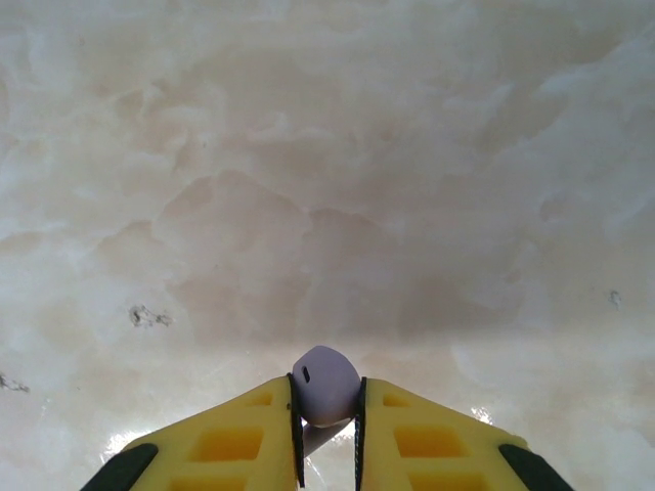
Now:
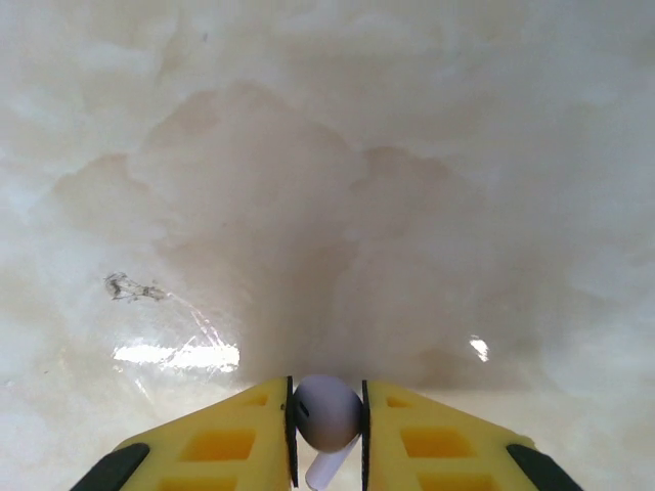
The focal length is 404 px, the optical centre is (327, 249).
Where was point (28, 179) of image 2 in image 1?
[80, 241]
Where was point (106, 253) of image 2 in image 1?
[132, 291]
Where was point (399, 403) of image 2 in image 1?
on the gripper
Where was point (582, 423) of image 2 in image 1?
[493, 409]
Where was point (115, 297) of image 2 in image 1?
[135, 324]
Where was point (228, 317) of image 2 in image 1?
[219, 335]
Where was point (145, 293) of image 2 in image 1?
[158, 320]
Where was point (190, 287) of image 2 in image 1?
[191, 314]
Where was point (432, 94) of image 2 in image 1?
[352, 174]
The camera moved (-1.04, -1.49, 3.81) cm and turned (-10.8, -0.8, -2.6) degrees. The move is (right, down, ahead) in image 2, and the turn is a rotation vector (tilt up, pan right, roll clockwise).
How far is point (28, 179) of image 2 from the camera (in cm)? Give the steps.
Match in image 1: (80, 241)
Lens distortion: small
With the camera's turn undone = (80, 241) rotated by (10.8, 0.8, 2.6) degrees = (84, 153)
Disparity in x = 84 - 28 = 56 px
Pixels from centre = 84 - 327 = -243 px
Depth = (focal length * move right - pixels from centre * move ahead) / disparity = (404 * (-1.04) - (-243) * 3.81) / 56 = (-420.16 - (-925.83)) / 56 = 505.67 / 56 = 9.0 cm
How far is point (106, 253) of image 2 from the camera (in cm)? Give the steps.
Match in image 1: (132, 291)
Lens distortion: small
With the camera's turn undone = (132, 291) rotated by (10.8, 0.8, 2.6) degrees = (139, 206)
Disparity in y = 206 - 253 = -47 px
Pixels from centre = 206 - 249 = -43 px
Depth = (focal length * move down - pixels from centre * move ahead) / disparity = (404 * (-1.49) - (-43) * 3.81) / (-47) = (-601.96 - (-163.83)) / (-47) = -438.13 / (-47) = 9.3 cm
